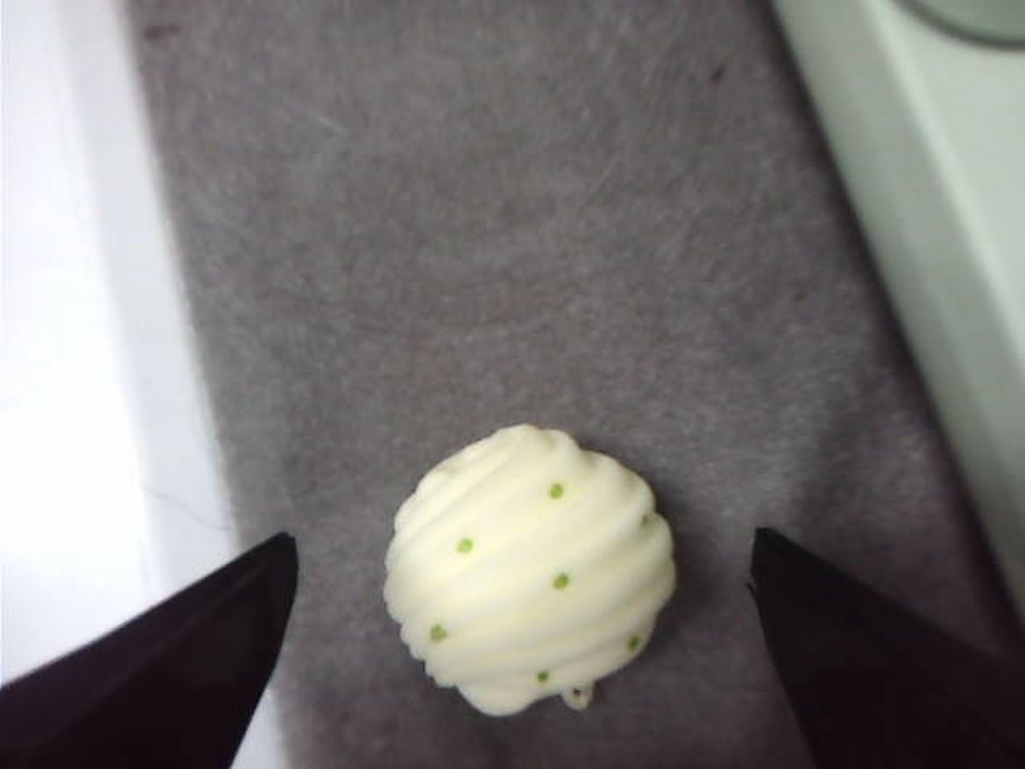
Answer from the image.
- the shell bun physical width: 0.054 meters
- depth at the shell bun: 0.130 meters
